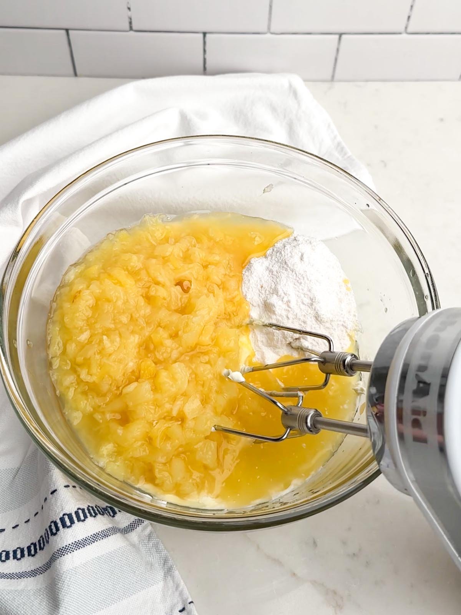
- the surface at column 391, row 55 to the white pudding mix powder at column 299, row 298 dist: 21 centimeters
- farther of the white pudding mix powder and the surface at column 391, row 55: the surface at column 391, row 55
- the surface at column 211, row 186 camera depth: 55 centimeters
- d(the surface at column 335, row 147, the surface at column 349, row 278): 9 centimeters
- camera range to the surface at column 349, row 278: 54 centimeters
